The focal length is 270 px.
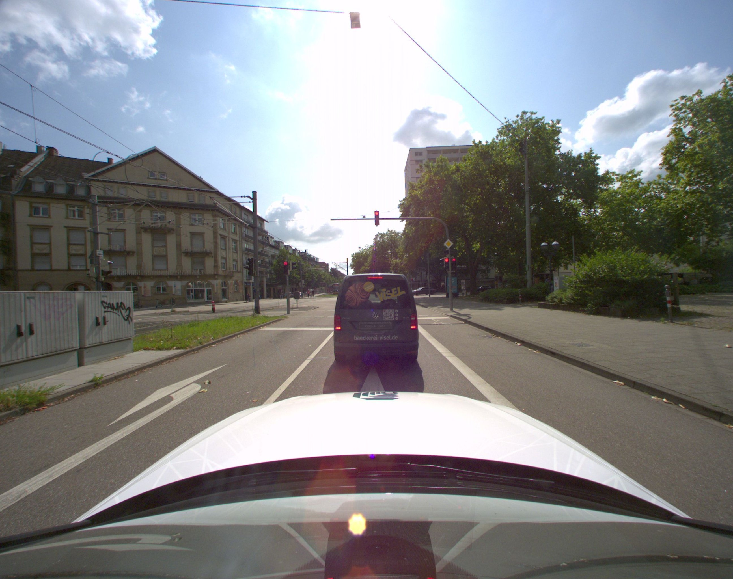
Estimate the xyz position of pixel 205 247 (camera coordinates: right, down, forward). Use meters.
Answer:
(-26.97, -6.52, 44.61)

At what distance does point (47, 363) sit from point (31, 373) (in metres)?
0.25

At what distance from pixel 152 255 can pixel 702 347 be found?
5456 cm

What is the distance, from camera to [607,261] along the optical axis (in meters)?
11.3

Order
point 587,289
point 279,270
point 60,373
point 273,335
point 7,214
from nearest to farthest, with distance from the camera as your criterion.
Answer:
point 60,373, point 273,335, point 587,289, point 7,214, point 279,270

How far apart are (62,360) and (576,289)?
629 inches

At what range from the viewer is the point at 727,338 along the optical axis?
5.89m

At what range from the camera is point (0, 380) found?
4093mm

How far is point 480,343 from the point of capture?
7.32m

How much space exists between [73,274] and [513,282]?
55.0 metres

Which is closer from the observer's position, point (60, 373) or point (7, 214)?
point (60, 373)

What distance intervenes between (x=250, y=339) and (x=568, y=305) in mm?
13228

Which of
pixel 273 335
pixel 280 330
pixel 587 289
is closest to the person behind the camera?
pixel 273 335

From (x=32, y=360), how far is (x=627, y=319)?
1480 centimetres

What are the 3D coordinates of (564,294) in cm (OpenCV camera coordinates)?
(900, 28, 1278)

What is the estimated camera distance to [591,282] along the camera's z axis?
11.1 meters

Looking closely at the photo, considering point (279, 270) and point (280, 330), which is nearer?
point (280, 330)

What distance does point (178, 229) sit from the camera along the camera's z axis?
43.4 m

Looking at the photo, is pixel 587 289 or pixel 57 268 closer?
pixel 587 289

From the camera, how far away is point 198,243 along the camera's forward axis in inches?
1754

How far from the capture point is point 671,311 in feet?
31.6

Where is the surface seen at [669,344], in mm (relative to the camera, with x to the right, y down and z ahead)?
(6229, 1170, 5738)

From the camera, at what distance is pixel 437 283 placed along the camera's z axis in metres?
76.4
